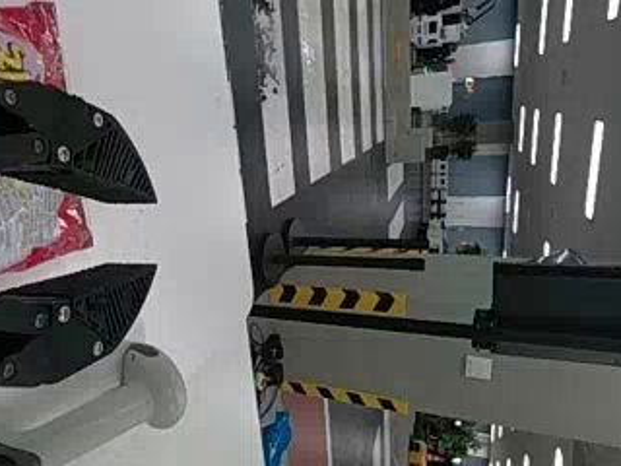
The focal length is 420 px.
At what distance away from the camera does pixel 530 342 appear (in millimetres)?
1353

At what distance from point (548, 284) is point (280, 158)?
5.564ft

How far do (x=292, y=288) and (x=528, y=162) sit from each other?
31.936 feet

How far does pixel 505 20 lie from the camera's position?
1309.8 cm

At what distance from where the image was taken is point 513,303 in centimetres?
144.4

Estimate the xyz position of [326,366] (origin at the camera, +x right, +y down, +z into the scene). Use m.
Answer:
(0.093, 0.797, 2.538)

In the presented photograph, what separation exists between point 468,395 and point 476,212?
13474mm

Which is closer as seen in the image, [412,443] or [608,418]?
[608,418]

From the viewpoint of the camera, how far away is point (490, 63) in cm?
1356.3

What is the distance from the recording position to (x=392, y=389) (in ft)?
7.99

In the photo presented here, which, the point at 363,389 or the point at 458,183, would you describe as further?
the point at 458,183

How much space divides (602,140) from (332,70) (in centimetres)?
375.4

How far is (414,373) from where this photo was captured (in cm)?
236.7

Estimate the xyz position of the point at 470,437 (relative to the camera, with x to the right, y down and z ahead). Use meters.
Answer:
(3.802, 4.900, 10.288)

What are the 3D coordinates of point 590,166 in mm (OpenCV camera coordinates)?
(3616, -869, 5653)

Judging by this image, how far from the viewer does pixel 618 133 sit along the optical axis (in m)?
4.87

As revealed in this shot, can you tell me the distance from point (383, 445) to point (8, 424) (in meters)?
7.76

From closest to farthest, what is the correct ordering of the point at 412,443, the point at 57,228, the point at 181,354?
the point at 57,228
the point at 181,354
the point at 412,443

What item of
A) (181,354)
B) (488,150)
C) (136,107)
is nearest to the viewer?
(136,107)

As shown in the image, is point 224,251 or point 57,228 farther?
point 224,251

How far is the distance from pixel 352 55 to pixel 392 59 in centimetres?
259.0

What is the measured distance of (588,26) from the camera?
6016 mm

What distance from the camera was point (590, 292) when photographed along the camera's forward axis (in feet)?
4.52
